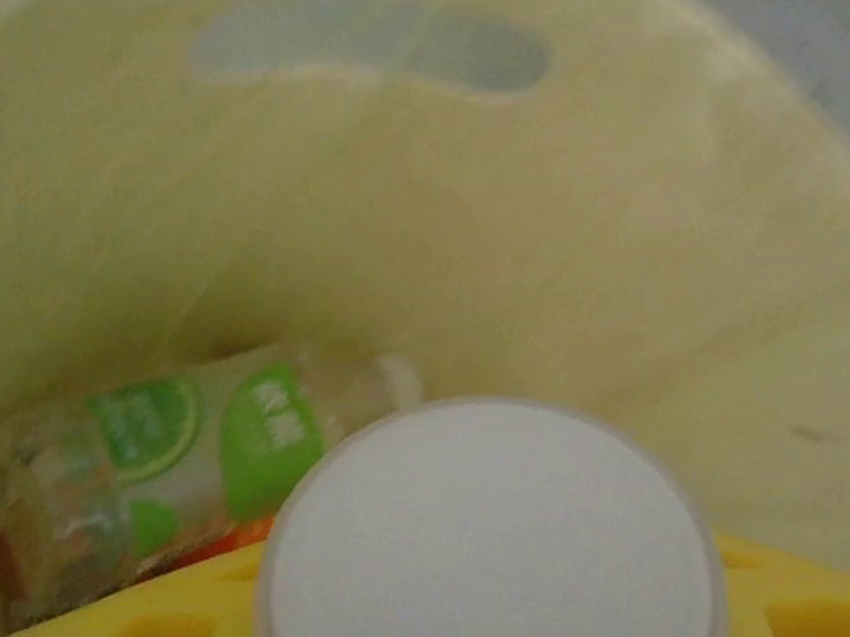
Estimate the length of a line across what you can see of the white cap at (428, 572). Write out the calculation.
Physical span ≈ 3.8 cm
Opposite edges: (262, 572), (720, 572)
Span in pixels = 720 - 262 = 458 px
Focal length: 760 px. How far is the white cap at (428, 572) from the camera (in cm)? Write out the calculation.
Depth = focal length * physical span / span in pixels = 760 * 3.8 / 458 = 6.3 cm
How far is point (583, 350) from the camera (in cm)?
27.3
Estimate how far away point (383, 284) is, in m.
0.282
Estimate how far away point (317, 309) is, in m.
0.294
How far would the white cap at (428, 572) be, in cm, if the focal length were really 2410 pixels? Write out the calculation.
Depth = focal length * physical span / span in pixels = 2410 * 3.8 / 458 = 20.0 cm
